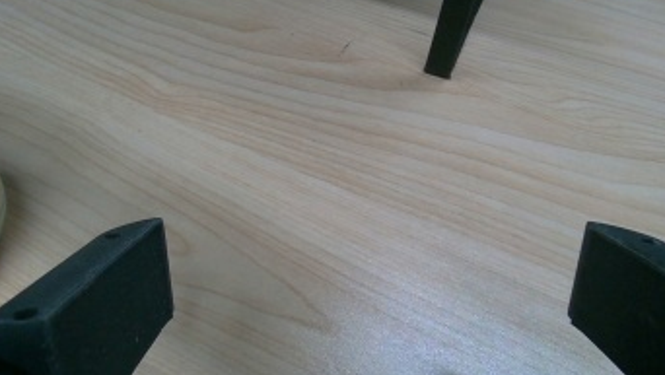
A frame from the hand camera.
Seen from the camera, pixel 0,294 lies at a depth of 98 millimeters.
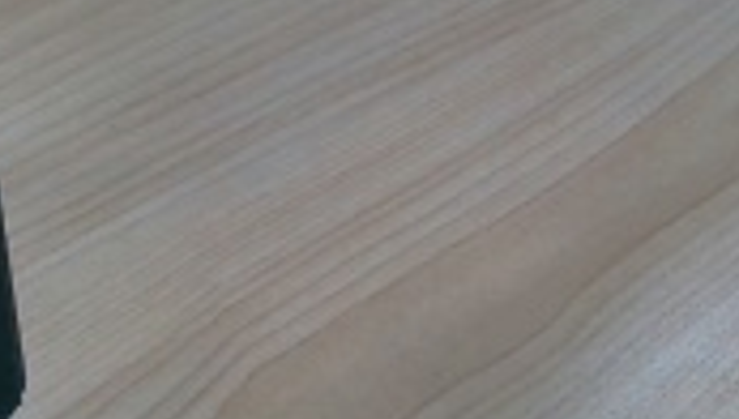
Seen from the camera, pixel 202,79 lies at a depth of 167 millimeters.
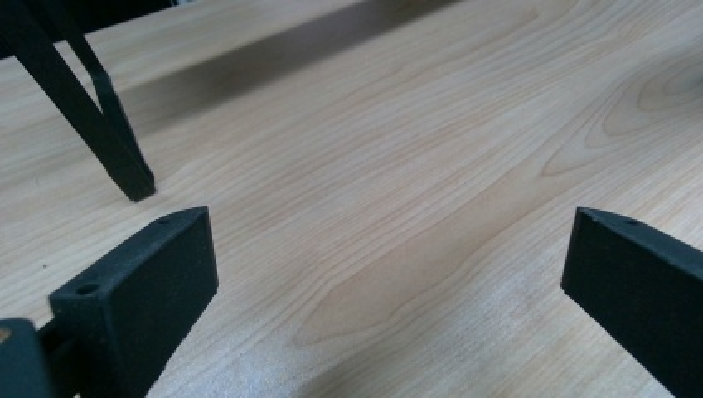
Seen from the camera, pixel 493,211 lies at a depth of 136 millimeters.
